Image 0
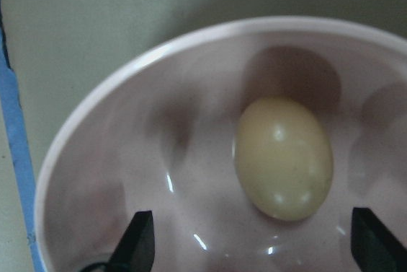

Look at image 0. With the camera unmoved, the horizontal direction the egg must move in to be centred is left.
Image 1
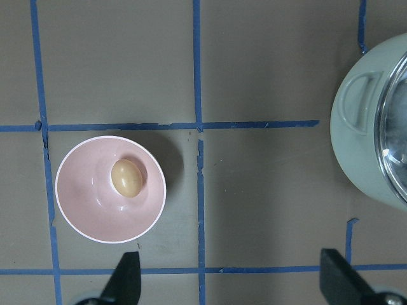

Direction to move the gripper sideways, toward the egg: left.
